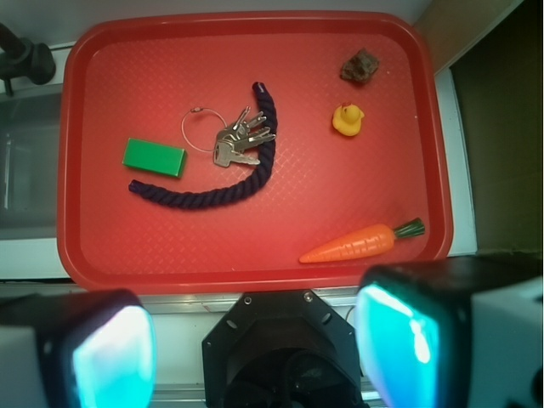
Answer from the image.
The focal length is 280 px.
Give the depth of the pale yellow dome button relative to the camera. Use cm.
No pale yellow dome button in this image
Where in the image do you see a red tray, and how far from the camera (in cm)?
(246, 263), 29.3 cm
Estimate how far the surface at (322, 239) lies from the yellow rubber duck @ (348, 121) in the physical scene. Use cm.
12.8 cm
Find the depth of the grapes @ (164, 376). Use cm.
No grapes in view
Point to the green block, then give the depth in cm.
(155, 158), 28.9 cm
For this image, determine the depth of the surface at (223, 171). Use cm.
29.9 cm
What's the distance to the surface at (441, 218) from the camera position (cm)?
29.0 cm
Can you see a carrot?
Yep
